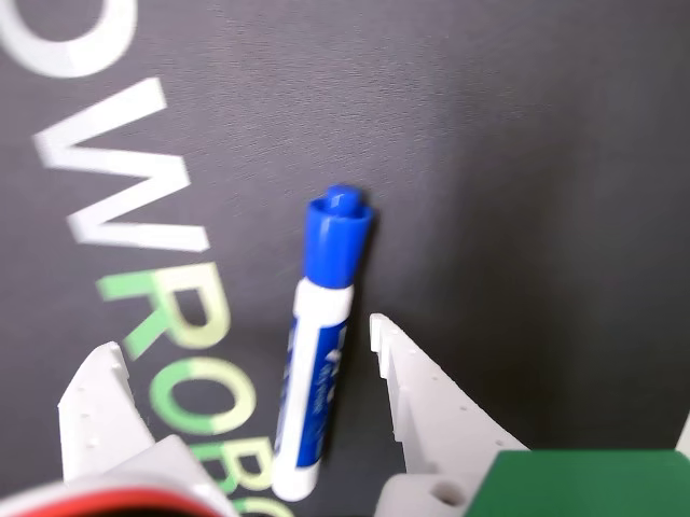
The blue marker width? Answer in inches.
0.7 inches.
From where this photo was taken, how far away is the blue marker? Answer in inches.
4.7 inches.
